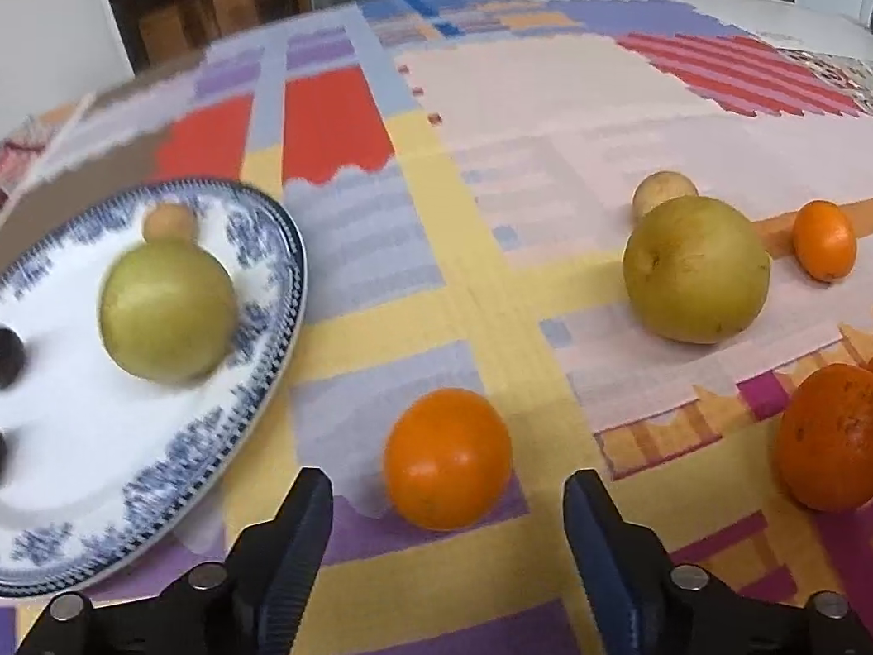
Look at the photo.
Seen from the reverse side of a transparent slide of this photo, which side of the orange at (447, 459) is the green fruit at (169, 314) on: left or right?
[A] right
[B] left
A

Is it true or false that the orange at (447, 459) lies on the side of the green fruit at (169, 314) opposite the right?
[A] true
[B] false
B

